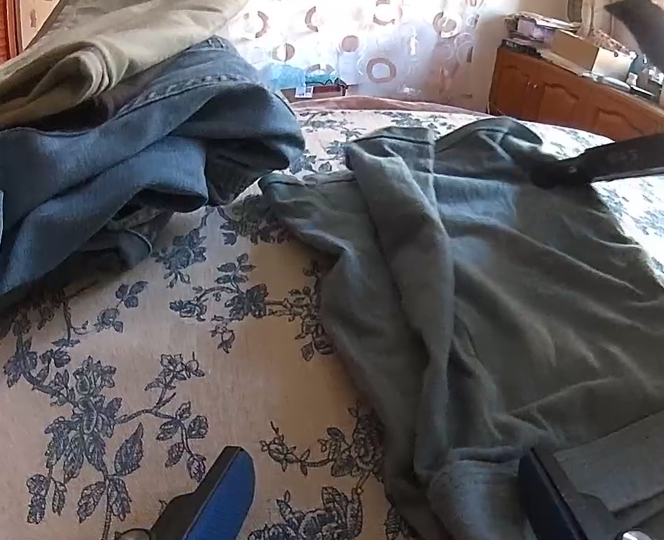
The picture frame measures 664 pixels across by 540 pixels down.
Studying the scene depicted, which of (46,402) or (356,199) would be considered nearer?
(46,402)

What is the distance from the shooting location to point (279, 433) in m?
0.131

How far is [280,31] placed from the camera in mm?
1792

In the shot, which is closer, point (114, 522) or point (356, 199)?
point (114, 522)

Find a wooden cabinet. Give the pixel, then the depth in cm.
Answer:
[572, 91], 154.8 cm

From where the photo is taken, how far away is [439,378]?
0.419 feet

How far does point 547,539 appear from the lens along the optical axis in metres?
0.073

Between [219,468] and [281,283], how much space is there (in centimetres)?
10.6

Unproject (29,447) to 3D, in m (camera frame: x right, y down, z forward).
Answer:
(-0.113, 0.056, 0.120)

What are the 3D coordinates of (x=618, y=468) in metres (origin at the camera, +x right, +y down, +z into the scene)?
(0.089, 0.059, 0.103)

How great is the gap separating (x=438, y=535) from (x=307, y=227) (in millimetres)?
151

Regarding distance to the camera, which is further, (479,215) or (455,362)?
(479,215)

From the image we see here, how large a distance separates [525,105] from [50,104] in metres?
2.127

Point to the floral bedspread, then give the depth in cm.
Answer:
(101,406), 13.7 cm

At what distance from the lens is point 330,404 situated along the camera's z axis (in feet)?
0.462

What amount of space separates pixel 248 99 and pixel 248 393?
5.11 inches

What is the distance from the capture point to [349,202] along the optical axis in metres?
0.222

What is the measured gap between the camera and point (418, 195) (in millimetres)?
195

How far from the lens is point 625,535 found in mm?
56
